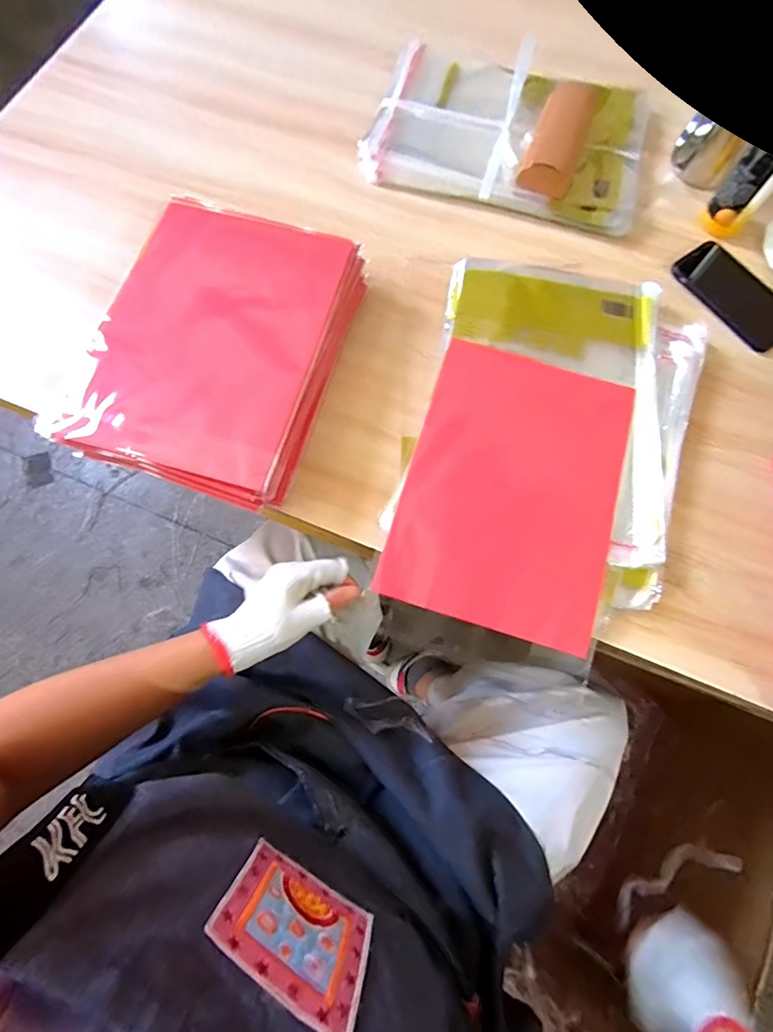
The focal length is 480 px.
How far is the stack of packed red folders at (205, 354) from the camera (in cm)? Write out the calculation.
Edges: (262, 218), (161, 478)
True size ≈ 29.3 cm
Apparent size = √((262 − 161)² + (478 − 218)²) = 279 px
Distance from the camera = focal length × true size ÷ apparent size = 480 × 29.3 ÷ 279 = 50.4 cm
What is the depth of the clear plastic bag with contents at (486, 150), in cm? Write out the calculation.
Edges: (357, 142), (637, 206)
True size ≈ 36.8 cm
Apparent size = √((637 − 357)² + (206 − 142)²) = 287 px
Distance from the camera = focal length × true size ÷ apparent size = 480 × 36.8 ÷ 287 = 61.5 cm
